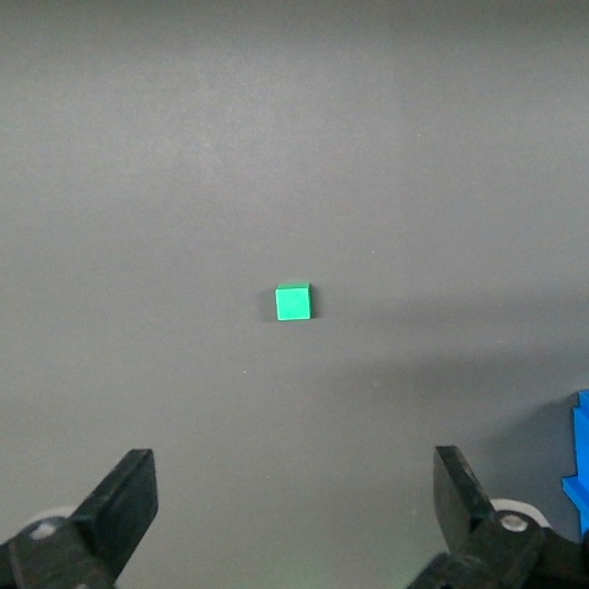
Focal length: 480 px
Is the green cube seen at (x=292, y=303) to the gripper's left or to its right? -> Left, I think.
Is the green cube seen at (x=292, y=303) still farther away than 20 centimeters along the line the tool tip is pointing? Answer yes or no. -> yes
